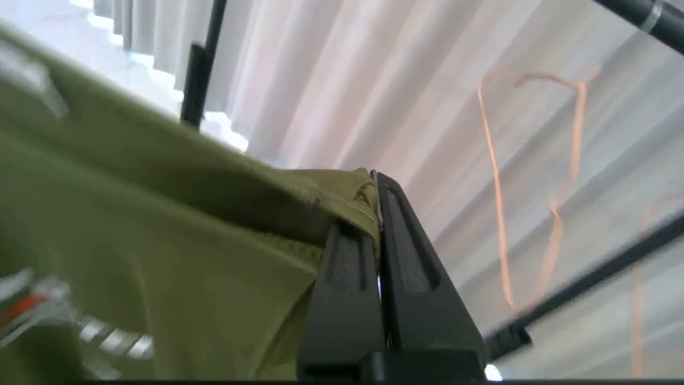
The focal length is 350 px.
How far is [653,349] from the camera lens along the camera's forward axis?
0.976m

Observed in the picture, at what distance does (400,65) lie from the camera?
1072 millimetres

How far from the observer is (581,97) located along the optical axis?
0.856 meters

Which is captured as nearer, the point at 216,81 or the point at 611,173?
the point at 611,173

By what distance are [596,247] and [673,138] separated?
336 mm

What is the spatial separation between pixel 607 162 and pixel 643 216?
0.571 feet

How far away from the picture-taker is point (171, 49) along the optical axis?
1596 mm

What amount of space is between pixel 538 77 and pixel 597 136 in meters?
0.215

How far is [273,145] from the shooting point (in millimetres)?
1540

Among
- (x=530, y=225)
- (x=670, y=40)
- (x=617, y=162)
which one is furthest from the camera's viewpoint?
(x=530, y=225)

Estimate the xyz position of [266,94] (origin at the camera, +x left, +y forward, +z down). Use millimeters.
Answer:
(286, 1390, -393)

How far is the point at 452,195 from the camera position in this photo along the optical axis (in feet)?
3.754

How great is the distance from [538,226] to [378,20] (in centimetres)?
79.1

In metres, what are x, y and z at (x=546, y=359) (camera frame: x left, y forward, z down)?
(-0.721, 1.166, 0.579)

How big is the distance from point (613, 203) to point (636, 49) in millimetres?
387

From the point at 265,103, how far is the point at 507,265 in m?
1.082

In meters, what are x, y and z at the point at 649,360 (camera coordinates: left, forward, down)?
(-0.918, 0.991, 0.497)

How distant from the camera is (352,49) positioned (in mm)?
1142

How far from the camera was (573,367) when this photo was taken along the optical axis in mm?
1117

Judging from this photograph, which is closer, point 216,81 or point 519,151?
point 519,151

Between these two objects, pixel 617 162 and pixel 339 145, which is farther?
pixel 339 145

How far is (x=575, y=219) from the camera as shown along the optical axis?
970 millimetres

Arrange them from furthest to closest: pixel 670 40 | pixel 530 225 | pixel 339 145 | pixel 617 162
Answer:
pixel 339 145 > pixel 530 225 > pixel 617 162 > pixel 670 40
